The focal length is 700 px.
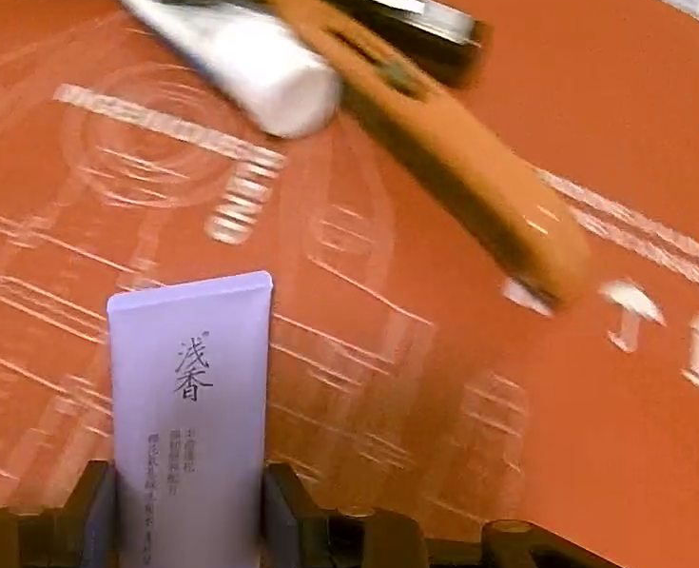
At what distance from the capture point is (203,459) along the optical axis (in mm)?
123

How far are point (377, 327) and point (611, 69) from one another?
0.162m

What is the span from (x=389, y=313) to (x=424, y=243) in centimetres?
2.7

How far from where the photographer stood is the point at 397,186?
0.221 m

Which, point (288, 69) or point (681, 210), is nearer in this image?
point (288, 69)

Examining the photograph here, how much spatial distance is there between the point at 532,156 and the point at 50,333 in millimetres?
166

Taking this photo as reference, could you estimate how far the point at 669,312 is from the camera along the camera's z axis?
0.715 ft

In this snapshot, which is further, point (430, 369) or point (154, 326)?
point (430, 369)

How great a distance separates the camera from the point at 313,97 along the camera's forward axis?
0.695 ft

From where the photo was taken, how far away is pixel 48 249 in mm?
189

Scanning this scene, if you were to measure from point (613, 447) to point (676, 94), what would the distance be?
163 millimetres

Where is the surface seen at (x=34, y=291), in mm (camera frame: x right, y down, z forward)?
(-86, 2, 183)

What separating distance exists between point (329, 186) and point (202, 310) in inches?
3.89

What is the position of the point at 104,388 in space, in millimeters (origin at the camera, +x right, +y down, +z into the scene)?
(-62, 27, 173)

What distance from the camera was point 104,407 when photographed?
170 millimetres

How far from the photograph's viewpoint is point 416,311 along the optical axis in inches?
7.91

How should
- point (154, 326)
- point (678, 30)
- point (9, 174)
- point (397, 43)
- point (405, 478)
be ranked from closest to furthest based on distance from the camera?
1. point (154, 326)
2. point (405, 478)
3. point (9, 174)
4. point (397, 43)
5. point (678, 30)

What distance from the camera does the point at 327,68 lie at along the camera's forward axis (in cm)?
20.6

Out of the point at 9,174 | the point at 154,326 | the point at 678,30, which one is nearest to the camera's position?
the point at 154,326

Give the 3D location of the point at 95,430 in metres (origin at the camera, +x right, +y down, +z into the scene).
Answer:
(-0.063, 0.037, 0.167)

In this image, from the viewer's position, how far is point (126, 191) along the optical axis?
20.3 centimetres

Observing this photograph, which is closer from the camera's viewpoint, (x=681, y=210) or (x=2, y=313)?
(x=2, y=313)

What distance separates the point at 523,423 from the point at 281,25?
139mm
